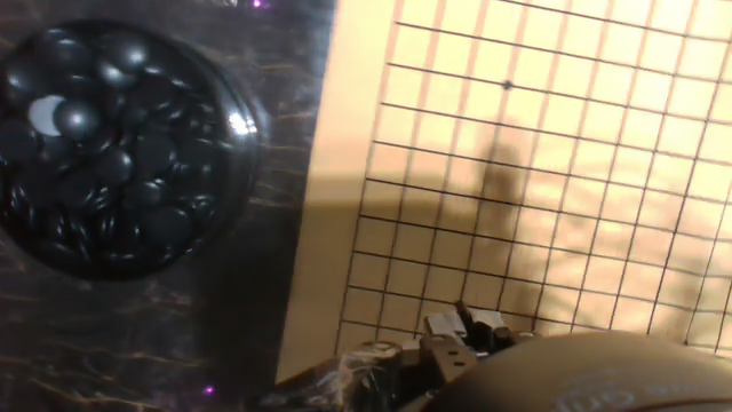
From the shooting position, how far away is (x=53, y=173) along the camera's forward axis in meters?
0.261

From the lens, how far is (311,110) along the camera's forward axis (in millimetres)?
303

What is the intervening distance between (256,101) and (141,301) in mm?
143

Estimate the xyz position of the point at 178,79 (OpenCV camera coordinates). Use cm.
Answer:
(-9.5, -6.4, 25.5)

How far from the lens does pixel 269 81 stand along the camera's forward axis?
30.0 cm

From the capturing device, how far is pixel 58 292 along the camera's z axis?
1.049 feet

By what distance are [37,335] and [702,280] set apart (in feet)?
1.361

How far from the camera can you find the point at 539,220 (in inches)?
12.37

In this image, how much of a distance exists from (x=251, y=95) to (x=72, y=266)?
0.429ft

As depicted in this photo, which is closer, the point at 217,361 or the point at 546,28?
the point at 546,28

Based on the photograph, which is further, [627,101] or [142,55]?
[627,101]

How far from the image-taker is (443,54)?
0.299 m

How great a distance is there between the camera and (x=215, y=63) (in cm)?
29.9

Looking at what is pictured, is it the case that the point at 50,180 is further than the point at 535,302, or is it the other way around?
the point at 535,302

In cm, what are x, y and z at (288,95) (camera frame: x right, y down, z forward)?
(-4.9, -6.6, 30.2)

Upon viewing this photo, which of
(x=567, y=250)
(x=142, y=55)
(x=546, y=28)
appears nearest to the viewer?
(x=142, y=55)

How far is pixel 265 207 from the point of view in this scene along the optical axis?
312 mm

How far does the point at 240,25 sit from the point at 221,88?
0.051 meters

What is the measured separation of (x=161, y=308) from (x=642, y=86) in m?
0.317

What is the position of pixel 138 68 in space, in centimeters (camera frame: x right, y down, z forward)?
(-11.5, -6.9, 25.4)

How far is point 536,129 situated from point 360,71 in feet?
0.358

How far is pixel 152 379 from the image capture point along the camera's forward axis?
0.330 meters

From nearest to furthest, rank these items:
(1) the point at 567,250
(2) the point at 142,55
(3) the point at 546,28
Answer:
(2) the point at 142,55 → (3) the point at 546,28 → (1) the point at 567,250
